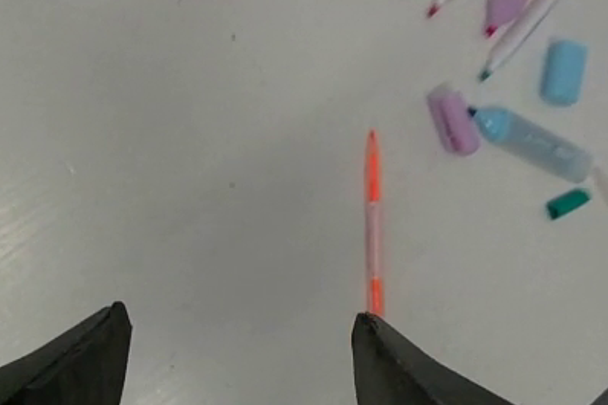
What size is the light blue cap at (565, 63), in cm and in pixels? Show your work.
Physical size ≈ 4.5 cm
Edge pixels: (557, 105), (570, 40)
Apparent size = √((570 − 557)² + (105 − 40)²) = 66 px
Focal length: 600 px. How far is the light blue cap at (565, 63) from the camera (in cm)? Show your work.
Depth = focal length × physical size ÷ apparent size = 600 × 4.5 ÷ 66 = 40.9 cm
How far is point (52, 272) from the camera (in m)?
0.328
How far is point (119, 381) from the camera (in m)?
0.146
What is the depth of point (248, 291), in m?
0.360
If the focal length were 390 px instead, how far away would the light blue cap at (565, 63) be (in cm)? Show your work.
Depth = focal length × physical size ÷ apparent size = 390 × 4.5 ÷ 66 = 26.6 cm
